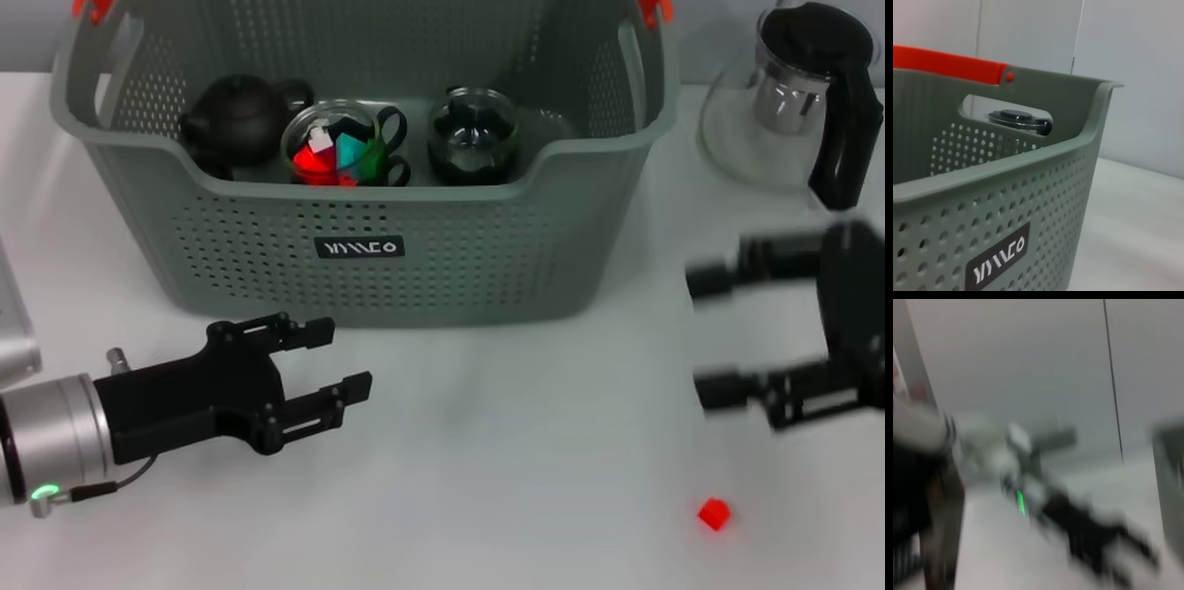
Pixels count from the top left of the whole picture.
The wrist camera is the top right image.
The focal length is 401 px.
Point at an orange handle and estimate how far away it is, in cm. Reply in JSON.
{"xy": [911, 58], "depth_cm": 43.8}
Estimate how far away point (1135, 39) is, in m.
0.854
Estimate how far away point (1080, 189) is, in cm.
30.3
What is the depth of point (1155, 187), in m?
0.750
